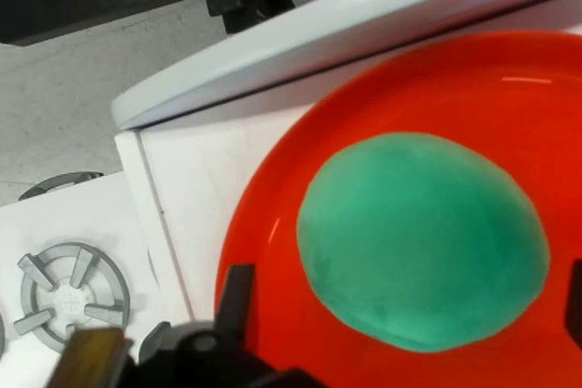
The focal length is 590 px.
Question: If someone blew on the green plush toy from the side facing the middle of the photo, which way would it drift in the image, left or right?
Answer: right

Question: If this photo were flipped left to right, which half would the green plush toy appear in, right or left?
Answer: left

